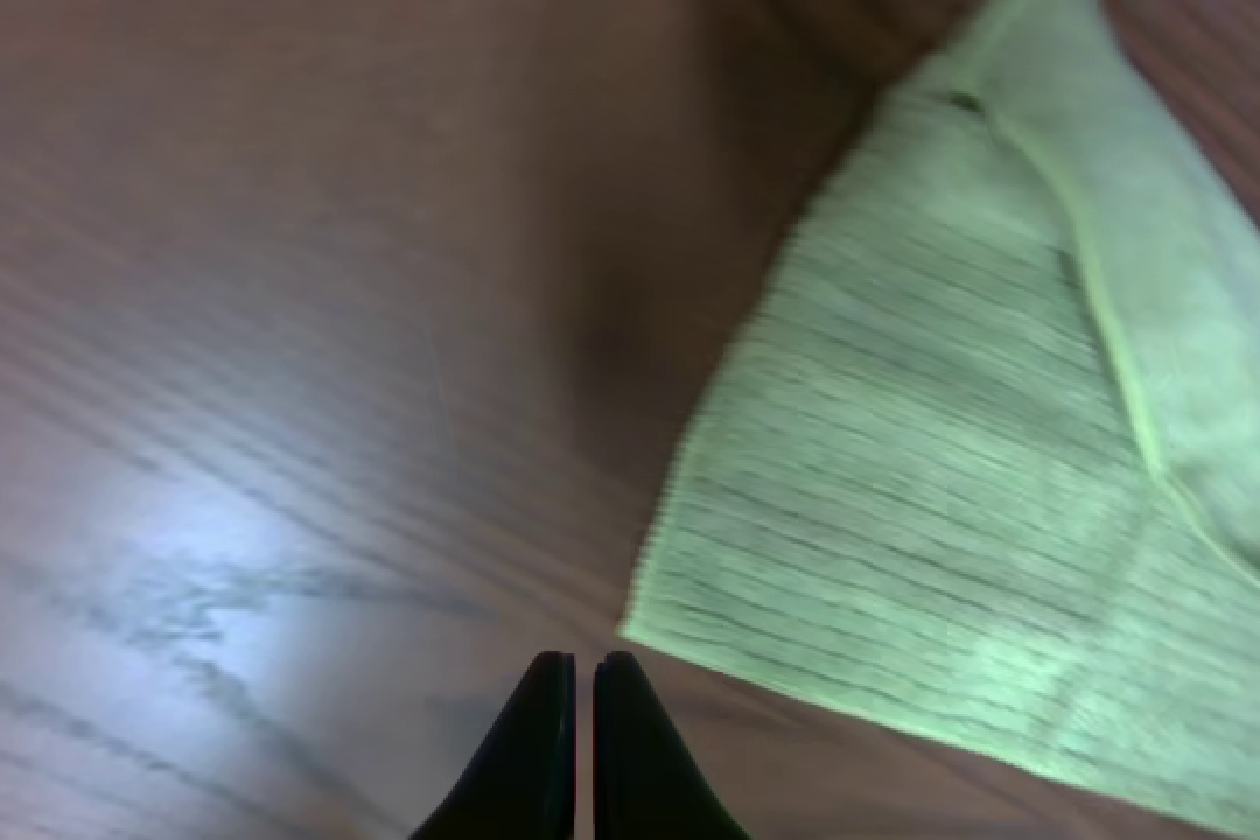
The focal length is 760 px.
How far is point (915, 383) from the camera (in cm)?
22.8
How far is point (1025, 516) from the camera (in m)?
0.239
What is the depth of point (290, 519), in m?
0.207
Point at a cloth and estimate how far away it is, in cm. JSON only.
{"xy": [985, 535], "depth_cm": 23.8}
